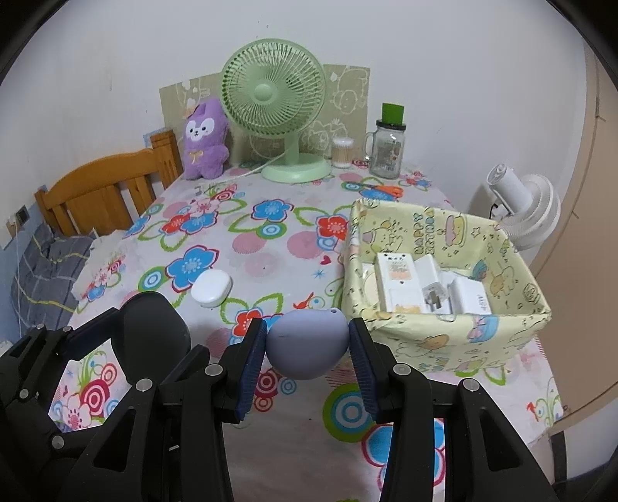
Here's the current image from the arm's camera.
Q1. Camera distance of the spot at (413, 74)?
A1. 44.4 centimeters

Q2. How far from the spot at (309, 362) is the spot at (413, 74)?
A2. 71.9 centimeters

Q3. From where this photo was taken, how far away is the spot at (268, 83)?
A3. 32.8 centimeters

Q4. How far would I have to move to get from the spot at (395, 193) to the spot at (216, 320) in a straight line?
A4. 42.9 centimeters

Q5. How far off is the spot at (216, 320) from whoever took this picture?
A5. 25.3 centimeters

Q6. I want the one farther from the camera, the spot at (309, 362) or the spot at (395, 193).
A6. The spot at (395, 193)

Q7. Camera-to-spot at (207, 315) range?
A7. 25.8 centimeters

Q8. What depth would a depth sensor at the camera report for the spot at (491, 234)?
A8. 23.3 centimeters

